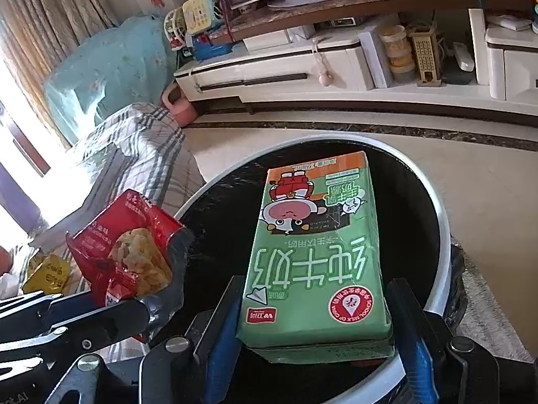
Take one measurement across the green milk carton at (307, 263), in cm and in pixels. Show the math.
Physical size ≈ 4.4 cm
Edge pixels: (247, 272), (379, 253)
Size in pixels = √((379 − 247)² + (272 − 253)²) = 133 px
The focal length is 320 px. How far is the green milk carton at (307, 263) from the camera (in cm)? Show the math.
Depth = focal length × physical size / size in pixels = 320 × 4.4 / 133 = 10.6 cm
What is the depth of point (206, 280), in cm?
23.7
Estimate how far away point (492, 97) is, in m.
0.82
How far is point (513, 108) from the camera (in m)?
0.79
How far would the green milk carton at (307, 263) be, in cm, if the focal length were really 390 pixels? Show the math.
Depth = focal length × physical size / size in pixels = 390 × 4.4 / 133 = 12.9 cm
